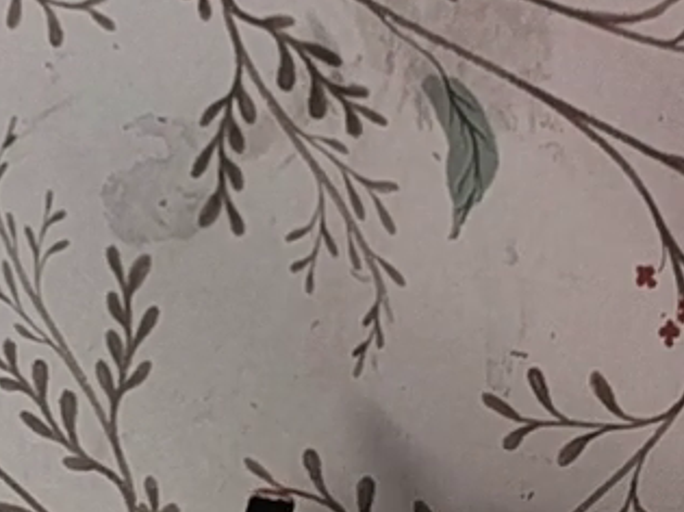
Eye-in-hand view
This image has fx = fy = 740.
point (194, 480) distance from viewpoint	12.2 centimeters
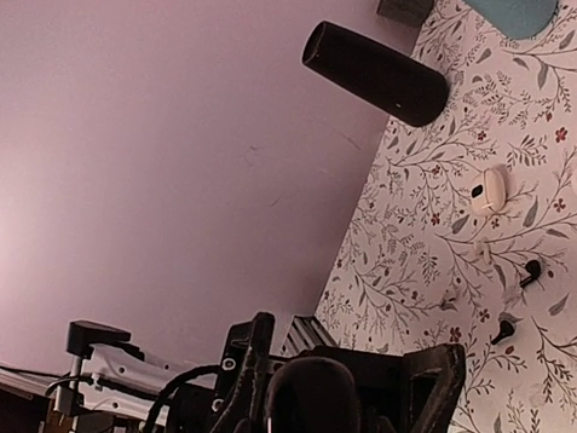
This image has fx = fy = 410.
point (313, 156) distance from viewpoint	78.2 centimeters
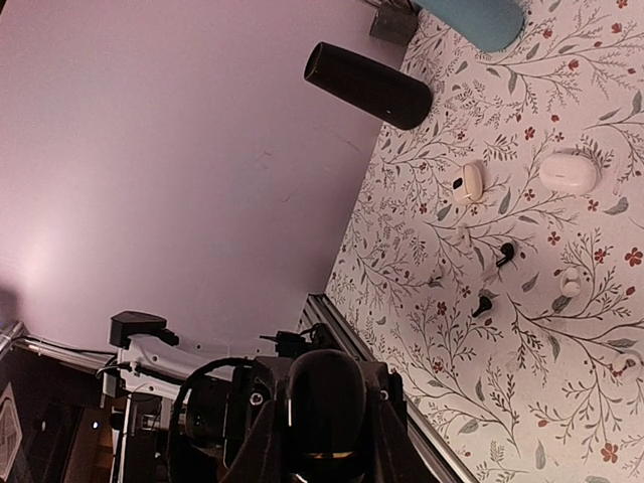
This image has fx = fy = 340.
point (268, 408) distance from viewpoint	8.5 centimeters
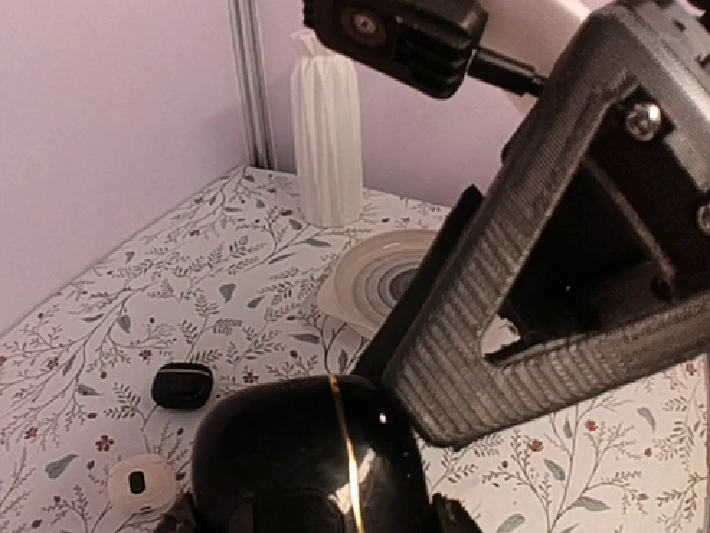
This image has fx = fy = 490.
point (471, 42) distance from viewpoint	12.4 centimeters
